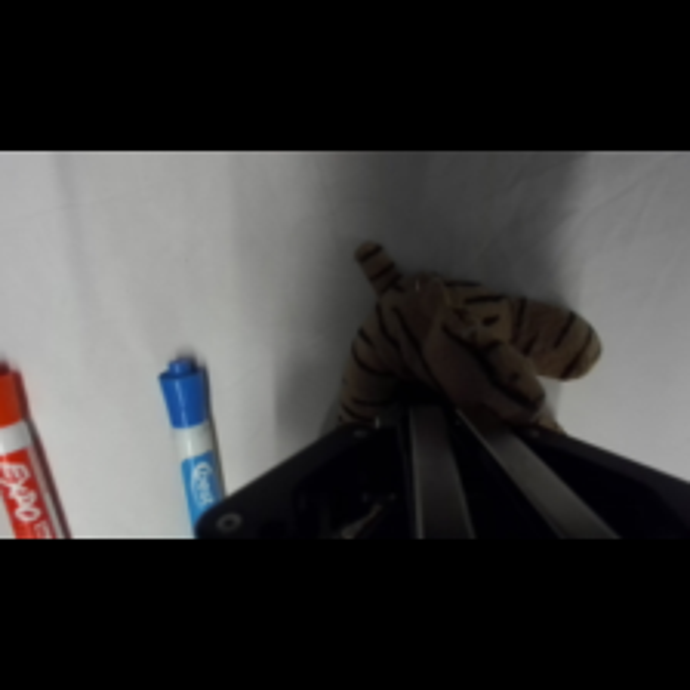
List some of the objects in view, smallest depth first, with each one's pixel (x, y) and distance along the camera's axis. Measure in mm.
1. blue marker: [183, 389], 164 mm
2. red marker: [29, 506], 182 mm

